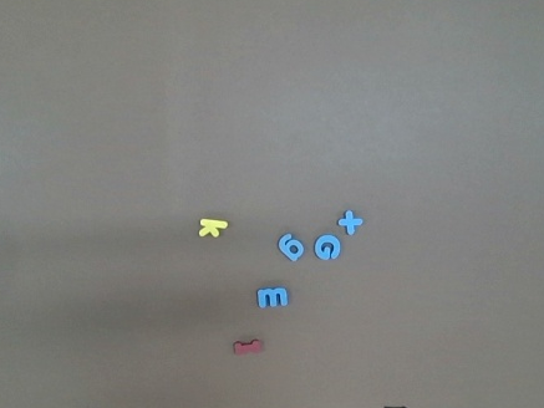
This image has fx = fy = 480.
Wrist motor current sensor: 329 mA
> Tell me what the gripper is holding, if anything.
Nothing that can be seen.
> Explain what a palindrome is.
A palindrome is a word or phrase that reads the same forwards and backwards, such as "level".
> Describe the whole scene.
A few small, colourful pieces shaped like letters or symbols lie scattered on a plain grey-brown surface. Most are blue, with one yellow and one dark red. The rest of the surface is largely empty.
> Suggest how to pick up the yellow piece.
Pinch it gently by its edges.
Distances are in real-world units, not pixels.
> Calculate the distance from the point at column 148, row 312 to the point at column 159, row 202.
Roughly 14.4 cm
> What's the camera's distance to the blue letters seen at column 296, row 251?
Roughly 60.0 cm
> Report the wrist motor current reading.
The wrist motor current is 329 mA.
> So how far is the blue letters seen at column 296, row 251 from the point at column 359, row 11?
Roughly 29.4 cm
